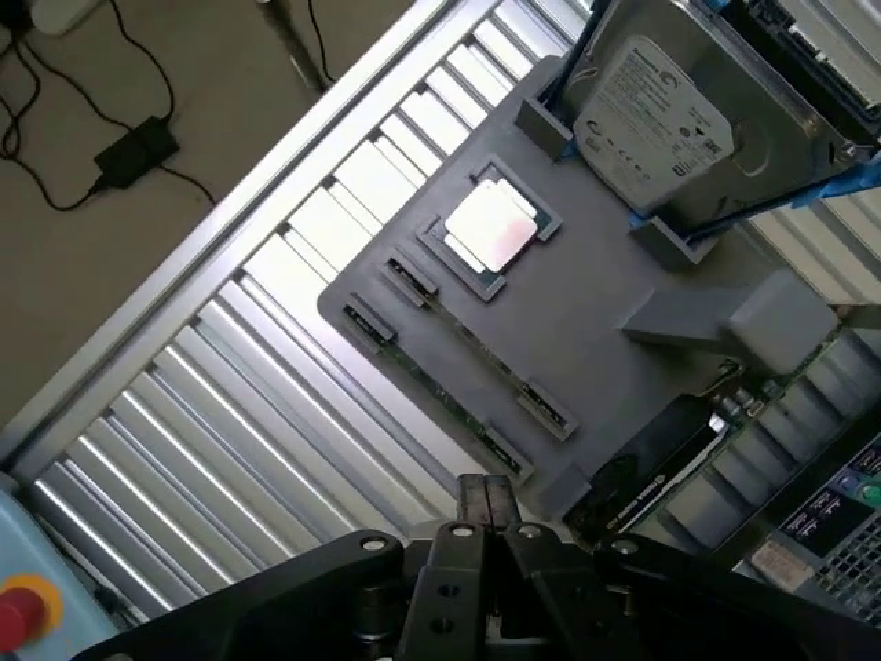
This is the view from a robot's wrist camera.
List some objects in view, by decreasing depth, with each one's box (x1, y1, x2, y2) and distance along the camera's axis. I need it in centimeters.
black power adapter: [94, 117, 179, 190], 117.8 cm
gray plastic tray: [319, 61, 774, 516], 32.3 cm
silver hard drive: [563, 0, 877, 227], 21.6 cm

